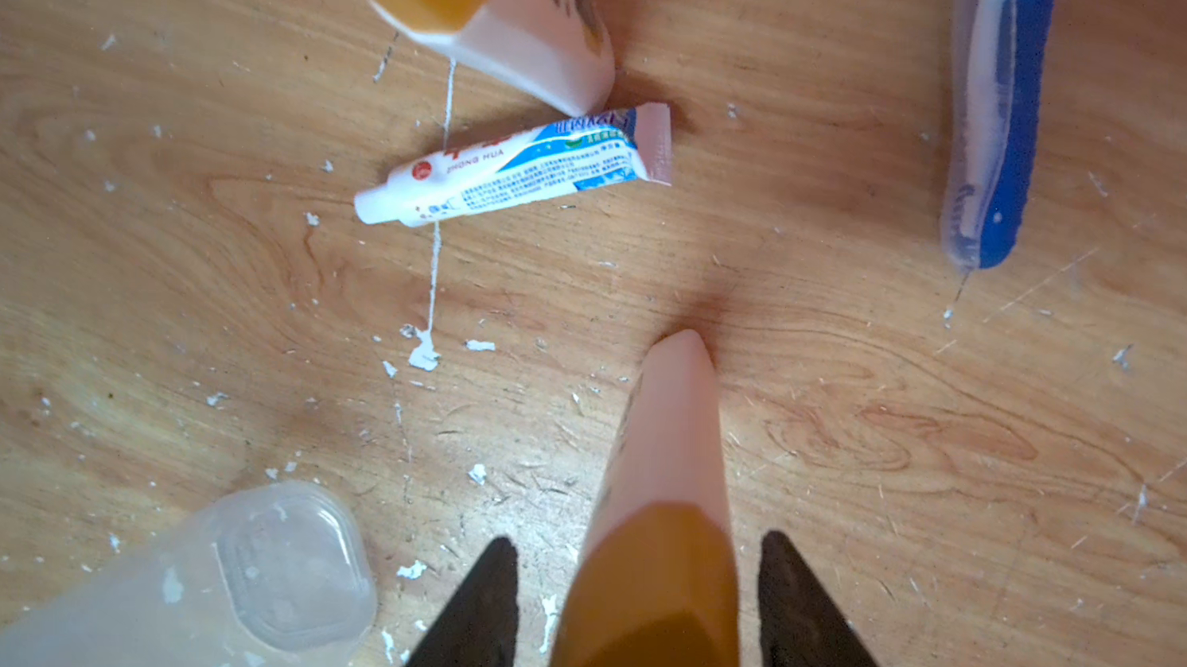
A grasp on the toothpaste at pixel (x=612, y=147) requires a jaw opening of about 0.019 meters.
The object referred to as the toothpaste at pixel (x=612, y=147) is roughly 0.100 meters long.
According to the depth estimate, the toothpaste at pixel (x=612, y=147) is 0.154 meters from the camera.
